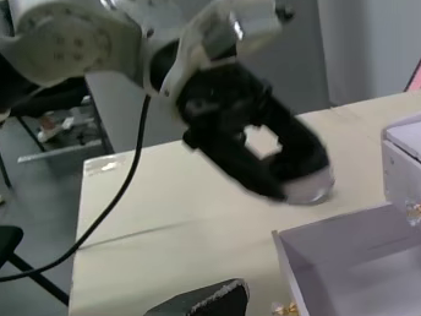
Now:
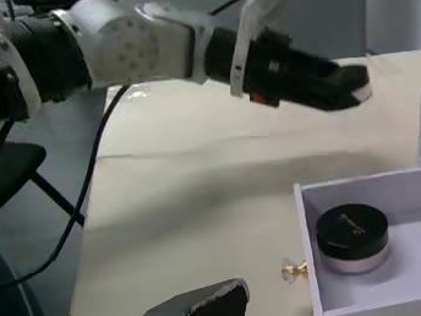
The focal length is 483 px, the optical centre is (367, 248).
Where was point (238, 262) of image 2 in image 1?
hidden
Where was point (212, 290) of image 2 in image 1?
on the gripper
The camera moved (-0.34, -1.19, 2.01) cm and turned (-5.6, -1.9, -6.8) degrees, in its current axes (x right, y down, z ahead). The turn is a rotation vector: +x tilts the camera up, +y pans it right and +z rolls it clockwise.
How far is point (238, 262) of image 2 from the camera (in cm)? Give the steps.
Match in image 1: hidden, so can't triangulate
Depth by eye ~ 37.9 cm
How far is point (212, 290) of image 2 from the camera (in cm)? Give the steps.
Match in image 1: it moves with the camera, so can't triangulate
Depth by eye ~ 8.8 cm
